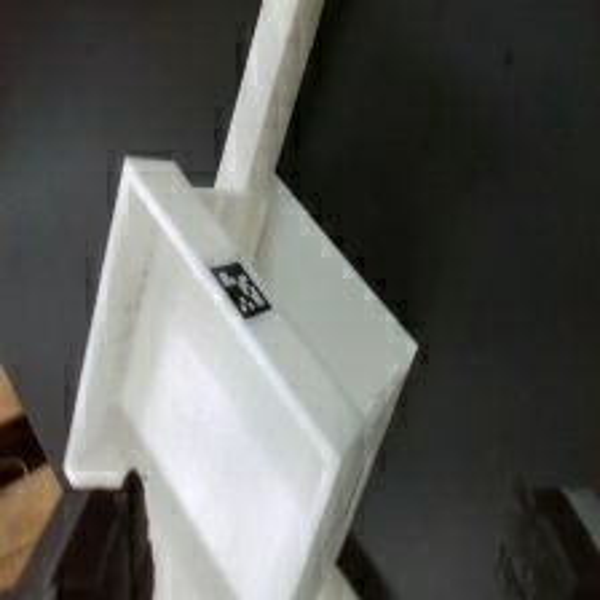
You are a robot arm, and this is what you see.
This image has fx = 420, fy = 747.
Is pixel (180, 60) nearer than 70 centimeters to the camera or not? Reply YES or NO.
Answer: YES
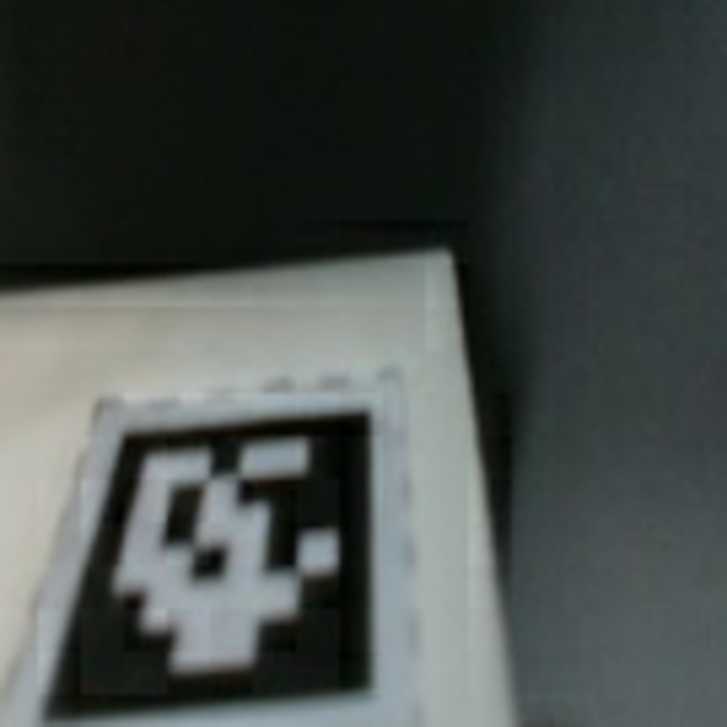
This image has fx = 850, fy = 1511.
Is pixel (13, 51) nearer than 5 centimeters to the camera or not? Reply YES or NO.
Answer: NO
